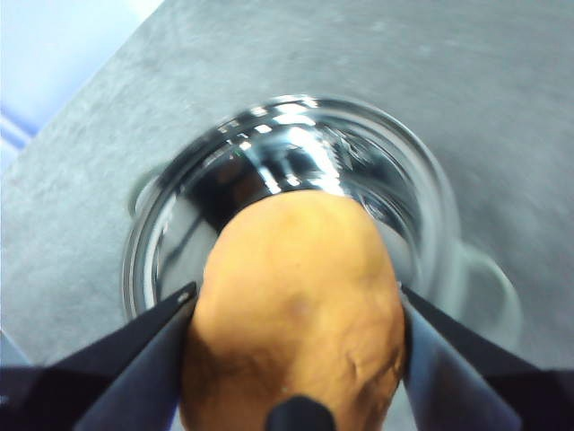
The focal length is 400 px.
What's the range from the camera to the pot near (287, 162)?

Close to 14.0 in.

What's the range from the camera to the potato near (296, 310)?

Close to 3.7 in.

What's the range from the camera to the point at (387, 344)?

Close to 3.8 in.

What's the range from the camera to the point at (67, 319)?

Close to 18.6 in.

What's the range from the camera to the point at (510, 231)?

Close to 14.3 in.

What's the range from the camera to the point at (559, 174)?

Close to 14.7 in.

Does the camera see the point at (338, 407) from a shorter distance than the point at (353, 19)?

Yes

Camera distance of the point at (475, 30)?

Roughly 19.0 in.

